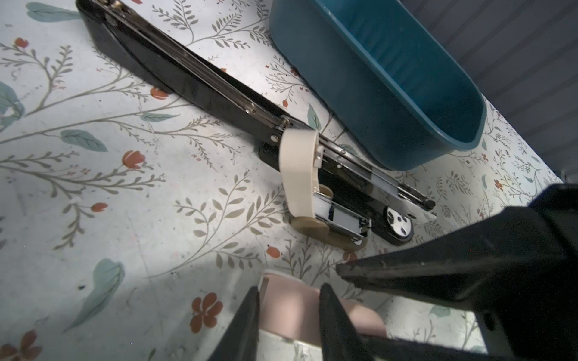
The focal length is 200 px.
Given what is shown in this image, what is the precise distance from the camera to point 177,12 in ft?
0.615

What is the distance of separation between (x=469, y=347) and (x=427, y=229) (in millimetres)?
91

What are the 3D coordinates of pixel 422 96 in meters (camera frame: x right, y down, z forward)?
(0.182, -0.107, 0.276)

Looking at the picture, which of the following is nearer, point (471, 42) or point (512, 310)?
point (512, 310)

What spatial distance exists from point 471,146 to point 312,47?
0.516 ft

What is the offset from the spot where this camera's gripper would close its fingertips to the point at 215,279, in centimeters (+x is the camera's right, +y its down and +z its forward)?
(-4.1, 0.2, 2.2)

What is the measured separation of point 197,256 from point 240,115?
0.294ft

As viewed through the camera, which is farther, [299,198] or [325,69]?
[325,69]

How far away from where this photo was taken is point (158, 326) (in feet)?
0.324

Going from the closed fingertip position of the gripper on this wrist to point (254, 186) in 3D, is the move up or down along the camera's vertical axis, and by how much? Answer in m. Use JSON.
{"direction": "up", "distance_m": 0.047}

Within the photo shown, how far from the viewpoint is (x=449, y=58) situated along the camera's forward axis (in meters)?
0.245

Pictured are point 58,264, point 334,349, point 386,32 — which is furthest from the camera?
point 386,32

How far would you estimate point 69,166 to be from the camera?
0.110 metres

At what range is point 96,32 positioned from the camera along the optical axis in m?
0.129

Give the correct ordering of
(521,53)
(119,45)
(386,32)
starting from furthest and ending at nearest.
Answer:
(521,53) → (386,32) → (119,45)

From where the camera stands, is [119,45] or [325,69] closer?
[119,45]

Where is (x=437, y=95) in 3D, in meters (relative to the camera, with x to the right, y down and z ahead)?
(0.193, -0.104, 0.264)

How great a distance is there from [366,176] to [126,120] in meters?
0.168

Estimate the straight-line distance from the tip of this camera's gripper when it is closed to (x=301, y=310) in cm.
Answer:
0.9

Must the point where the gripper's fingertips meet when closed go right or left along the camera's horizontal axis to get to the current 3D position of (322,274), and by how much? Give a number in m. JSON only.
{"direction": "right", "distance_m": 0.024}

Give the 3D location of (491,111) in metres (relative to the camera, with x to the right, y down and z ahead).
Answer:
(0.436, -0.139, 0.437)

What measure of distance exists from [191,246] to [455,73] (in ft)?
1.078

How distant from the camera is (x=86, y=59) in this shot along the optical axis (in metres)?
0.137

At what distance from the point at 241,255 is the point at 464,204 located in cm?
27.7

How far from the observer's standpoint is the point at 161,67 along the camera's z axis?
135mm

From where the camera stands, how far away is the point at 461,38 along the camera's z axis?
1.636 ft

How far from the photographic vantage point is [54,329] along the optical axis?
3.38 inches
